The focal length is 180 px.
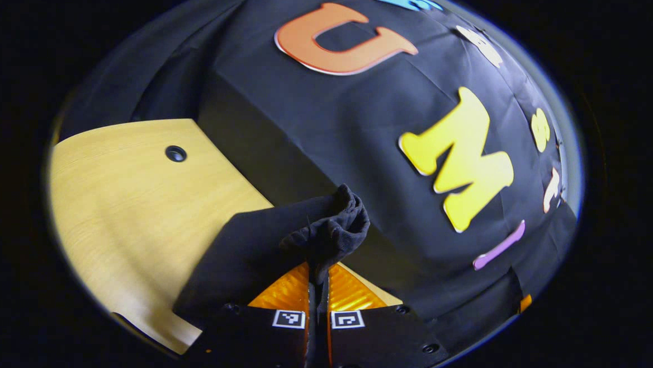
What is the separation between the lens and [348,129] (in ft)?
1.301

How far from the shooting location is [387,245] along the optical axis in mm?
503

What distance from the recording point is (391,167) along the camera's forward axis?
0.418 m

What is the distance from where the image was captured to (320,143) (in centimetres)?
41.2

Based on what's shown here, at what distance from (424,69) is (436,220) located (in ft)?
1.580

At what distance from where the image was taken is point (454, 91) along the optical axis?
31.9cm

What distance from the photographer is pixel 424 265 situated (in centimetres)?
51.4

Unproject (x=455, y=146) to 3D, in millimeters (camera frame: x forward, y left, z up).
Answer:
(376, -341, 116)

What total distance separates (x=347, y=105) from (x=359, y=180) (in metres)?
0.206

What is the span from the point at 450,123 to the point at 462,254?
525mm

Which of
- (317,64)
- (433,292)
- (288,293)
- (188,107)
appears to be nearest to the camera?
(288,293)

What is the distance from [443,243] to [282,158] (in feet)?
1.926

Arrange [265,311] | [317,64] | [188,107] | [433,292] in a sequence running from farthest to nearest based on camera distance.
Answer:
[433,292], [188,107], [317,64], [265,311]

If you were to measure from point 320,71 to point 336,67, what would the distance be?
0.127 ft

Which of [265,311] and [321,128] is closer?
[265,311]

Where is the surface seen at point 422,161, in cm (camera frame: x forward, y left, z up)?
(39.9, -23.9, 6.7)

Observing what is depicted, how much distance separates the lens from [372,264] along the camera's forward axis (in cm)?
53.3

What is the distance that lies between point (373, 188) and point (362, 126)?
0.575 ft

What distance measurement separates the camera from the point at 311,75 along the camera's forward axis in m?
0.344

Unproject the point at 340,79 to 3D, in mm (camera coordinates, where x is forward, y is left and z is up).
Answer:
(344, -33, 269)

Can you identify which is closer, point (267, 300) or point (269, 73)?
point (267, 300)

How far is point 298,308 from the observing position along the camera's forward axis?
7.0 cm

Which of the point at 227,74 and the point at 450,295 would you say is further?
the point at 450,295
